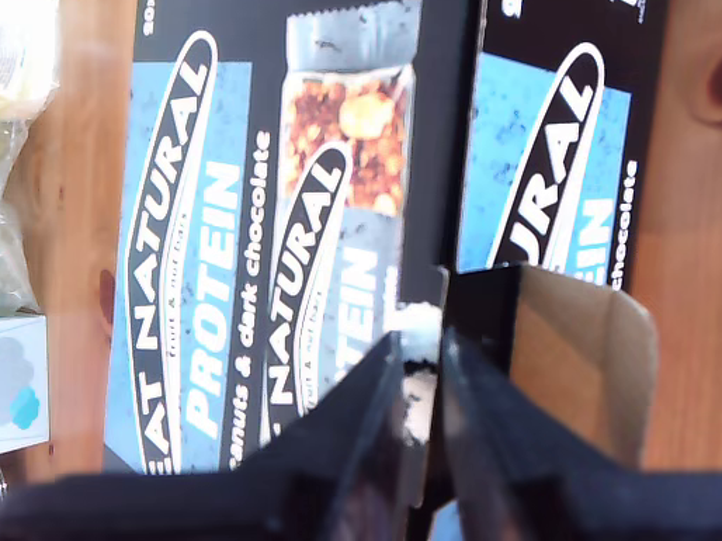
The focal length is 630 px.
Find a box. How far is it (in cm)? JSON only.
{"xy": [327, 14], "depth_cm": 14.1}
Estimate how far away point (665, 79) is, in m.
0.18
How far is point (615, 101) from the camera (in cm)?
16.0
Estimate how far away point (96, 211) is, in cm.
44.2
